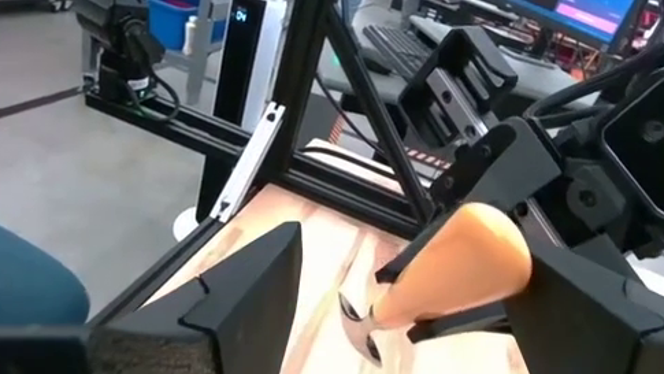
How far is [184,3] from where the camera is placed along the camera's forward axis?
2368 millimetres

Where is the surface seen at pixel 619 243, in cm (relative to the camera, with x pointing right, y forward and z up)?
(10.8, 16.1, -2.1)

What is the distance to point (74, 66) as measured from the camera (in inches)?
104.89

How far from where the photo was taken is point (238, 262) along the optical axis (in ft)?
0.271

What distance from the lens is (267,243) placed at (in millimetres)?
92

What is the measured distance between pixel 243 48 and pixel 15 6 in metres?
2.917

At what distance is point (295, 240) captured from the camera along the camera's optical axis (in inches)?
3.82

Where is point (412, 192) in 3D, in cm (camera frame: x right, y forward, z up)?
(9.9, 53.8, -0.6)

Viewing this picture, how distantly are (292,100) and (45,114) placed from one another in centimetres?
207.4

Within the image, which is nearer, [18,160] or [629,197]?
[629,197]

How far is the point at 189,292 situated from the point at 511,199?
4.87 inches

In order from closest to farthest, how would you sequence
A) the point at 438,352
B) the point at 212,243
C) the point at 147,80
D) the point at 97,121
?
the point at 438,352 → the point at 212,243 → the point at 147,80 → the point at 97,121

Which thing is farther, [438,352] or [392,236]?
[392,236]

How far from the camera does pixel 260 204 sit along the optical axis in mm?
545

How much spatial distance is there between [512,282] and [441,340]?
1.220 feet

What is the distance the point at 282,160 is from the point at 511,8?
32.93 inches

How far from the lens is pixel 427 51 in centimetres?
116.4

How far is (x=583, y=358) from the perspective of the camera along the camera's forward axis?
6.9cm

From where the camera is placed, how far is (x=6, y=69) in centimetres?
239.6

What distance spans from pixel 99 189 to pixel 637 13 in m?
1.817

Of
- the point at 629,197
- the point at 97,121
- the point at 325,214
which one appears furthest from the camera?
the point at 97,121

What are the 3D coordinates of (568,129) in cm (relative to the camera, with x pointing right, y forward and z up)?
(10.0, 17.9, 2.4)

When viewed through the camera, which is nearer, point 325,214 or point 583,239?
point 583,239
